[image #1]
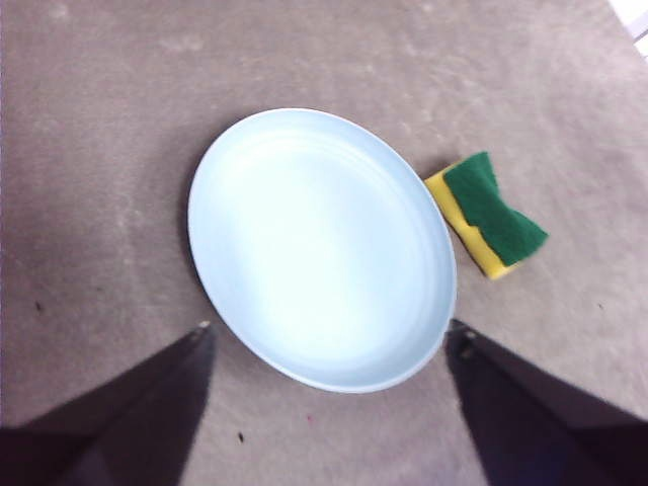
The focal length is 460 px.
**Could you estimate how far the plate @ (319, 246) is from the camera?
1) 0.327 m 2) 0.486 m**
1) 0.327 m

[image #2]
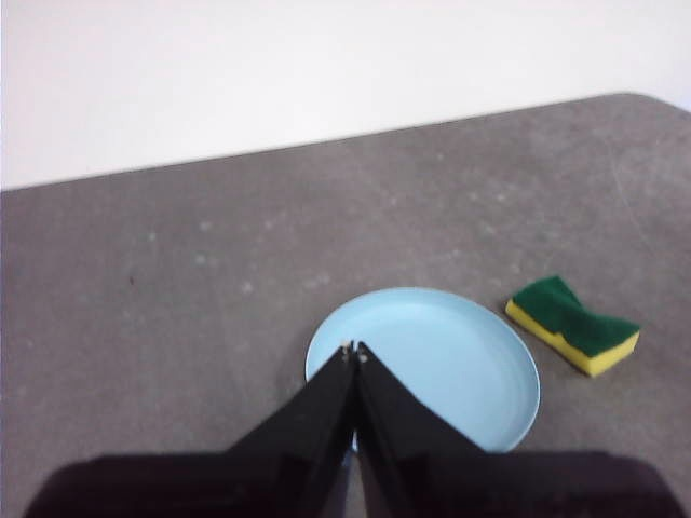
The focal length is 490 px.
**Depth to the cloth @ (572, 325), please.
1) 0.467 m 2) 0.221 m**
1) 0.467 m

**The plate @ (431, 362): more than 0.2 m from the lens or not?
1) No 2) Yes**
2) Yes

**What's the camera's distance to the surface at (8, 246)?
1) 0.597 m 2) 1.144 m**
1) 0.597 m

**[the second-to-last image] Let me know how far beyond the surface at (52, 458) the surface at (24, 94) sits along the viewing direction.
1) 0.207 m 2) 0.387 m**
1) 0.207 m

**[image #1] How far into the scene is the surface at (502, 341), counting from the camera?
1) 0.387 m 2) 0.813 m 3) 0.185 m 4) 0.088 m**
1) 0.387 m

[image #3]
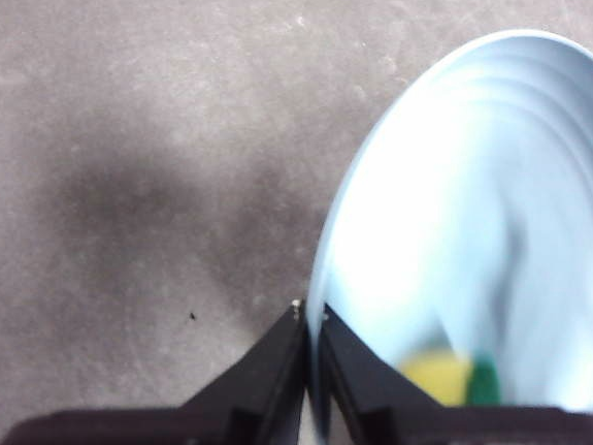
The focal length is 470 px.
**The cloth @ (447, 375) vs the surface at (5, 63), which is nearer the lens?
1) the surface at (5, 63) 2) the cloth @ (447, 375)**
2) the cloth @ (447, 375)

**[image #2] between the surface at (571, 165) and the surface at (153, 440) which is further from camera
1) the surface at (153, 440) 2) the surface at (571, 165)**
2) the surface at (571, 165)

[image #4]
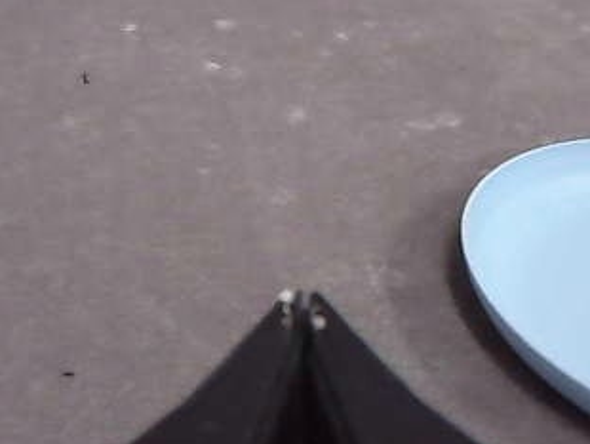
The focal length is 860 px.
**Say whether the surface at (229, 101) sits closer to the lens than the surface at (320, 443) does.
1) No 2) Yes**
1) No

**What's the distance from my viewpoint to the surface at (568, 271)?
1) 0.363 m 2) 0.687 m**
1) 0.363 m

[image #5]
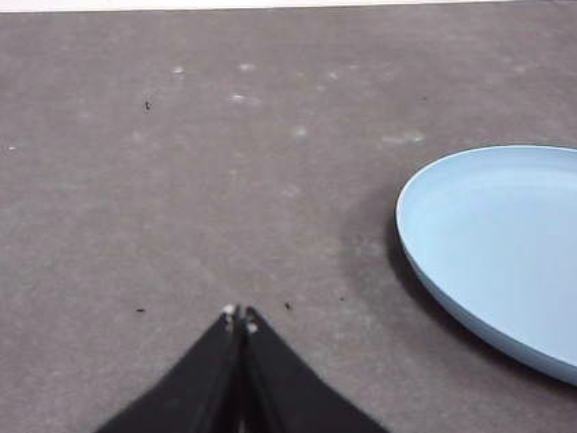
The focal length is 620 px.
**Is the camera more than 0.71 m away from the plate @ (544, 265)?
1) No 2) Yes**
1) No

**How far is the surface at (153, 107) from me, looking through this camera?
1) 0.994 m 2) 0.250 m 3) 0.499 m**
3) 0.499 m

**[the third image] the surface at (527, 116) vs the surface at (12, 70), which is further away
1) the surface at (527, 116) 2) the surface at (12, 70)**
2) the surface at (12, 70)

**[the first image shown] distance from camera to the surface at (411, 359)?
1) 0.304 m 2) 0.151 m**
1) 0.304 m

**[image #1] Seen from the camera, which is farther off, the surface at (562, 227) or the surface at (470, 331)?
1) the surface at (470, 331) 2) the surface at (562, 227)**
2) the surface at (562, 227)

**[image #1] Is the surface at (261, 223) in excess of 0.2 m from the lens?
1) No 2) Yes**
2) Yes

